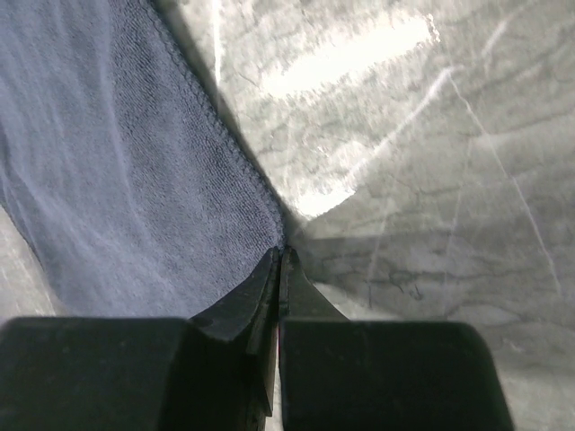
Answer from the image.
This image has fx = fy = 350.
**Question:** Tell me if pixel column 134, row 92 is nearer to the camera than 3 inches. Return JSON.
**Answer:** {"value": false}

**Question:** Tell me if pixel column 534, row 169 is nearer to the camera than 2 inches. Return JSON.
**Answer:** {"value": false}

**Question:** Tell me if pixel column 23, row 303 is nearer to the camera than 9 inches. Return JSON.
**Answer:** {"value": false}

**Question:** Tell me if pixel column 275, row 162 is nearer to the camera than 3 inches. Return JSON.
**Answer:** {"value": false}

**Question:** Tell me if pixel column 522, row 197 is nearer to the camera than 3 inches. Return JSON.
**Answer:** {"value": false}

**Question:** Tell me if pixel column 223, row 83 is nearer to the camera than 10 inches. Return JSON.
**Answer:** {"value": true}

